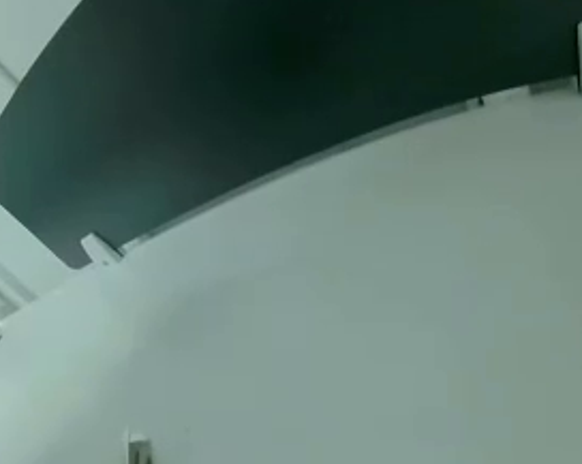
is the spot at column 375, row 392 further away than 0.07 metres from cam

yes

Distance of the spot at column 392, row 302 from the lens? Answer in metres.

0.206 metres

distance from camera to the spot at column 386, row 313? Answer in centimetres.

20.1 centimetres

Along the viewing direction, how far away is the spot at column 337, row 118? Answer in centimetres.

34.0 centimetres

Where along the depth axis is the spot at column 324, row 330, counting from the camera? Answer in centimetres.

20.7 centimetres

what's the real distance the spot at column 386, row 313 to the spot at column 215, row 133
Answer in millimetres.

249 millimetres

